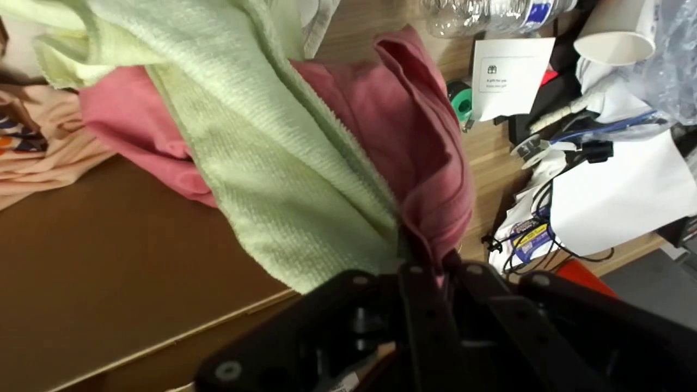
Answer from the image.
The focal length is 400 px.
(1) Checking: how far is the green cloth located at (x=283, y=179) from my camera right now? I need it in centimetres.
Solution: 16.1
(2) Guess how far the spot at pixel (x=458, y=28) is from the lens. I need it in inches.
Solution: 17.5
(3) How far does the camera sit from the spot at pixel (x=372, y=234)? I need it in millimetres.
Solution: 157
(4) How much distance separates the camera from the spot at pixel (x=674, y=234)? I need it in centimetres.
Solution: 113.6
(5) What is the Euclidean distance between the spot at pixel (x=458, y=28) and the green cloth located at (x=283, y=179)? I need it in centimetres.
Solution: 36.7
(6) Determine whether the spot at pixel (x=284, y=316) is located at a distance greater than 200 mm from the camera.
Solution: Nope
